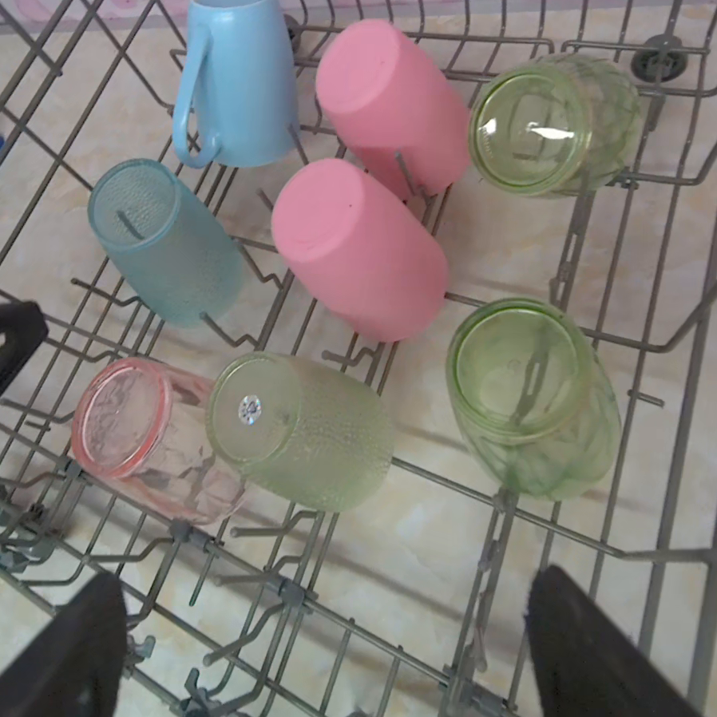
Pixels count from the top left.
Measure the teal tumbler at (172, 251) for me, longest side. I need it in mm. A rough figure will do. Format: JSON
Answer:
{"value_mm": 122}
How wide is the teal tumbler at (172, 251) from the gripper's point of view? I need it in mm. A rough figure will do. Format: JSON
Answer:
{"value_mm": 65}
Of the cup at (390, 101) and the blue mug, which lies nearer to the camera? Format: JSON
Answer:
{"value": "cup"}
